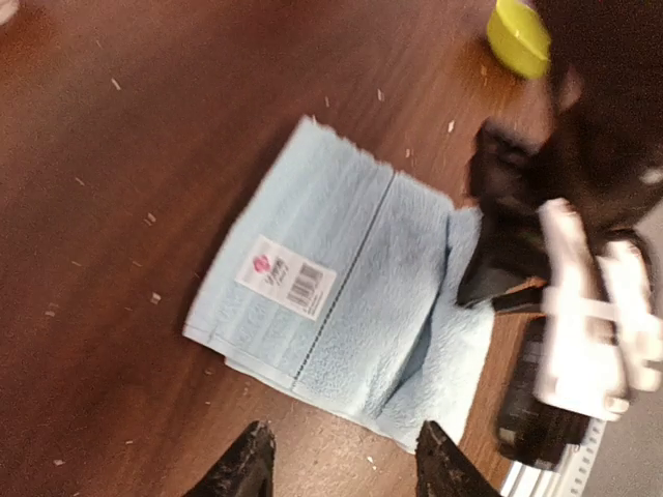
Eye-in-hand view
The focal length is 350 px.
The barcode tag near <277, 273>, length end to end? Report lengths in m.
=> I'd guess 0.049 metres.
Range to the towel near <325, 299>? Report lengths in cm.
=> Its depth is about 19.2 centimetres.
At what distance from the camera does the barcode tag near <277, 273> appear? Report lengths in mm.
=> Maybe 188 millimetres.
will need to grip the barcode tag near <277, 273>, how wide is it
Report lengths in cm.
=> 2.8 centimetres or so.
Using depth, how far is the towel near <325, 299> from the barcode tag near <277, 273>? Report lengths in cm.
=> Just about 3.0 centimetres.
